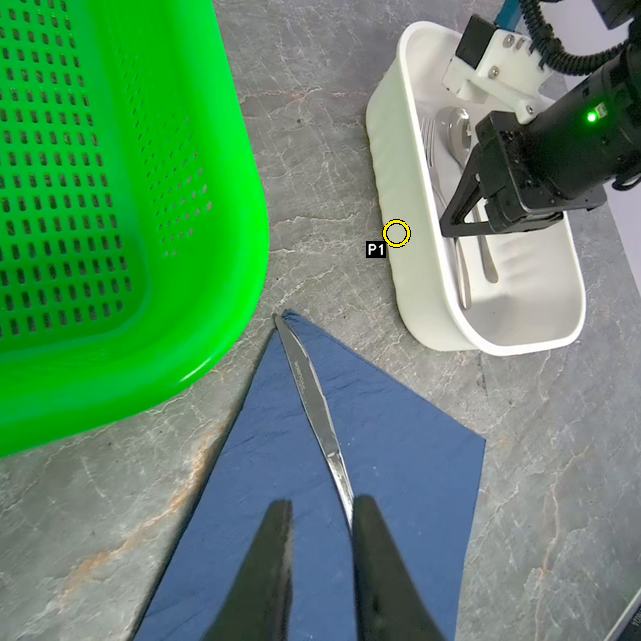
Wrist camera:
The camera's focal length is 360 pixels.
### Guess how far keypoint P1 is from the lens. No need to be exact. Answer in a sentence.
Judging by eye, keypoint P1 is 11 inches from the camera.

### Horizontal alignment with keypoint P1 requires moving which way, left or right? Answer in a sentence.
Relative to the gripper, keypoint P1 is on the right.

